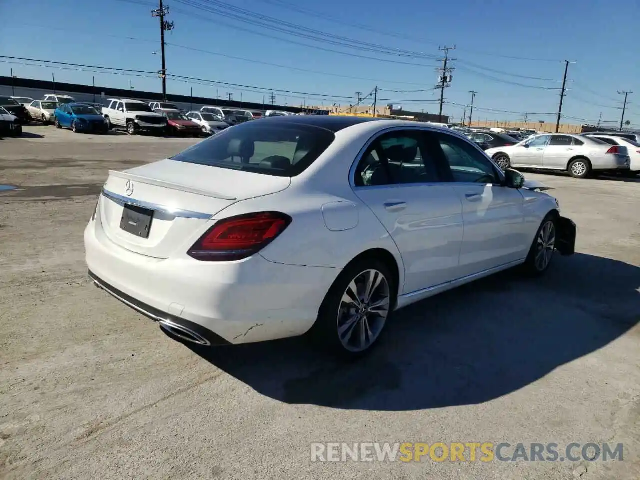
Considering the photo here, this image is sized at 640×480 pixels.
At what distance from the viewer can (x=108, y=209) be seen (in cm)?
331

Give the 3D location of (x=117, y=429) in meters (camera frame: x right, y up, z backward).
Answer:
(-1.05, -0.98, -2.59)

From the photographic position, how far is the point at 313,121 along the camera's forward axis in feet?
12.8

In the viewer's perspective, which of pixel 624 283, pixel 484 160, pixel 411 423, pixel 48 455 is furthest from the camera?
pixel 624 283

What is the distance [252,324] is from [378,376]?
1.02 meters

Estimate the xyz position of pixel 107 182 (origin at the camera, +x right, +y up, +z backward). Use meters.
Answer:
(-1.50, 0.40, -3.53)

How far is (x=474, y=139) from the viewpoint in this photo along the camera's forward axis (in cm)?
2084

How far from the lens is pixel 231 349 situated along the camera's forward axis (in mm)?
3555

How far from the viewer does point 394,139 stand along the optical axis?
3.80 m

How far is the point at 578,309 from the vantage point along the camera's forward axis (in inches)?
186

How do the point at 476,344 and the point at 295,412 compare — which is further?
the point at 476,344

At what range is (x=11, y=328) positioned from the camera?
140 inches

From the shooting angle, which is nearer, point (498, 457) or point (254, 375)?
point (498, 457)

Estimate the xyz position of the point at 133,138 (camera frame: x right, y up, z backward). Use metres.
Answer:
(-10.44, 5.66, -27.97)

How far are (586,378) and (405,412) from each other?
4.68 feet

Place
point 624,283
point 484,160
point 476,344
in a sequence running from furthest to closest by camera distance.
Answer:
point 624,283
point 484,160
point 476,344

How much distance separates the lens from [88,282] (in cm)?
457

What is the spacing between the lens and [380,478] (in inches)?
93.8

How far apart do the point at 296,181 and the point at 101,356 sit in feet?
5.65

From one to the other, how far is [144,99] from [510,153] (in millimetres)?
53526

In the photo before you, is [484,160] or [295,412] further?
[484,160]

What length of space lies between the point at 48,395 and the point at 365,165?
7.89 ft

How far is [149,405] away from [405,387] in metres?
1.54
